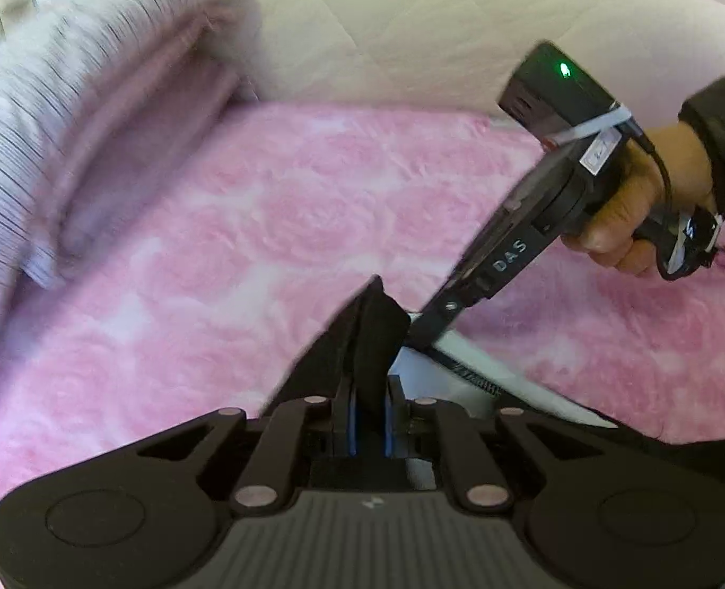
- Are the camera and the bed seen at (252, 224) separated by more than 30 inches? Yes or no?
= No.
- Estimate the real-world distance between the bed seen at (252, 224) and the point at (337, 165). Measure in inches.
= 4.7
- Q: distance between the cream quilted headboard seen at (459, 28) and the point at (282, 488)? Measure in inches.
= 20.6
- I need to know which of the point at (282, 488) and the cream quilted headboard seen at (459, 28) is farther from the camera.
= cream quilted headboard seen at (459, 28)
- Is the distance from the camera to the point at (395, 278) greater than the distance to the point at (337, 165)? Yes or no?
= No.
- How far is the point at (88, 106) to the point at (197, 275)? Measure in inches.
= 9.0
- Tell me by how much the point at (497, 300) is farther from the camera than the point at (611, 183). Measure in inches.
= 5.0
- How far do you reckon the point at (395, 278) is from the point at (497, 300)? Measure in inches.
= 3.4
